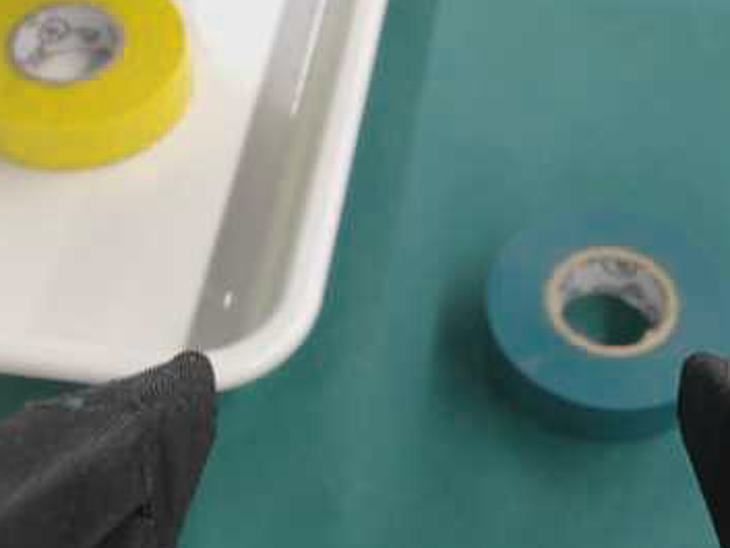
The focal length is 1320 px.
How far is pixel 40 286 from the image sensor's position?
399mm

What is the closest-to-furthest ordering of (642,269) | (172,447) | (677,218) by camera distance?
(172,447)
(642,269)
(677,218)

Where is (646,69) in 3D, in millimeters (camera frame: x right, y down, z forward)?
(97, -71, 454)

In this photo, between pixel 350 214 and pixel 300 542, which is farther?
pixel 350 214

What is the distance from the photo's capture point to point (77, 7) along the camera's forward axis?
1.444 ft

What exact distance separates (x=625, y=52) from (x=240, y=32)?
0.437 feet

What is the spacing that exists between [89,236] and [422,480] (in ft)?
0.429

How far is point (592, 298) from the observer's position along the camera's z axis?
38.9 centimetres

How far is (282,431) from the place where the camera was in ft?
1.207

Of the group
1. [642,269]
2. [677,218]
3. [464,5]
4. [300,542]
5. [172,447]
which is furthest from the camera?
[464,5]

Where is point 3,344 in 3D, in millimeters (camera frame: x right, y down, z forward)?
(-90, 18, 335)

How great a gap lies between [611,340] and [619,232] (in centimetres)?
3.3

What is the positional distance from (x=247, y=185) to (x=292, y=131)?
0.084ft

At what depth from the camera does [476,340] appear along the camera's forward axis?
0.386 m

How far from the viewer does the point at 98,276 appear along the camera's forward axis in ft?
1.315

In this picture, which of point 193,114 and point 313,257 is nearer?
point 313,257

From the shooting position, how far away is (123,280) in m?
0.400

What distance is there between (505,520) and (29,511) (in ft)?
0.836

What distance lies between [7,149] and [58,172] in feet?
0.056

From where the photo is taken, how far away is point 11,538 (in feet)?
0.343

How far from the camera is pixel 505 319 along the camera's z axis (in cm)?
37.0

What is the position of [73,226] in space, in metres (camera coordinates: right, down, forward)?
(-0.089, -0.015, 0.412)

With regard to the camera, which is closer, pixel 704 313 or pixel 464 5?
pixel 704 313
